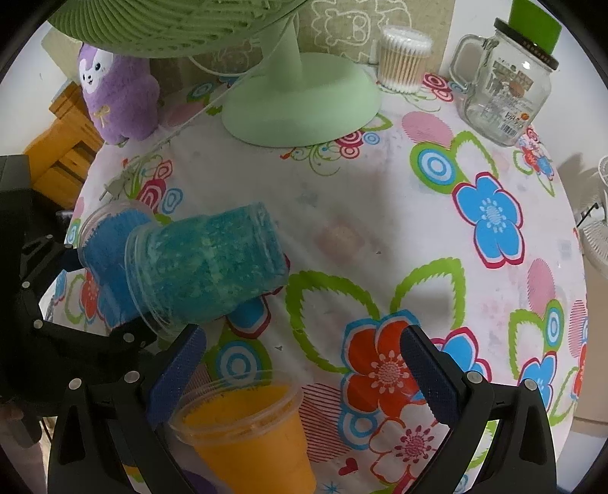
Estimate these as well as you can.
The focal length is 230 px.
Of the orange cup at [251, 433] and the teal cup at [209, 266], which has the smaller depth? orange cup
